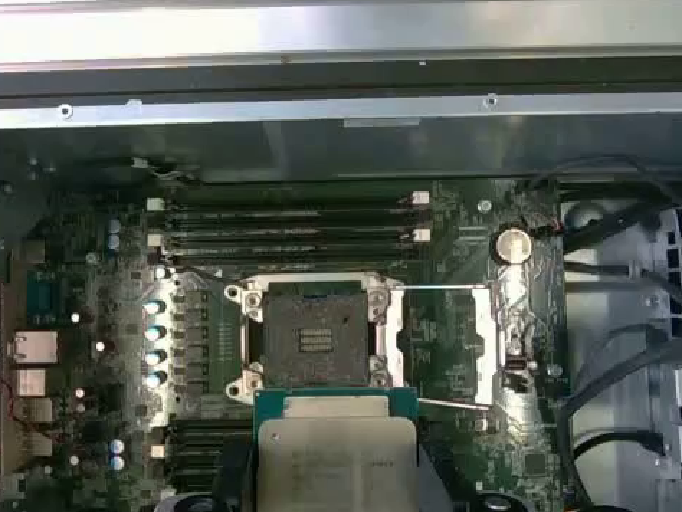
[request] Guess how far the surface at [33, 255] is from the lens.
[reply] It's about 0.296 metres away.
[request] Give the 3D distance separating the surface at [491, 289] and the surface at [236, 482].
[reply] My estimate is 0.233 metres.
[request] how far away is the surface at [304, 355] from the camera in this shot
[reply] It's roughly 0.323 metres from the lens.
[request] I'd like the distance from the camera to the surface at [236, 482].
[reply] It's roughly 0.130 metres from the lens.
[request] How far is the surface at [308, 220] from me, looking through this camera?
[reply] Around 0.328 metres.
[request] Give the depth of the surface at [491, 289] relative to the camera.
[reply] 0.333 metres.
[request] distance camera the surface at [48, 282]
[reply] Depth: 0.318 metres.
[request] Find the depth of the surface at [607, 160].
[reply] Roughly 0.302 metres from the viewpoint.
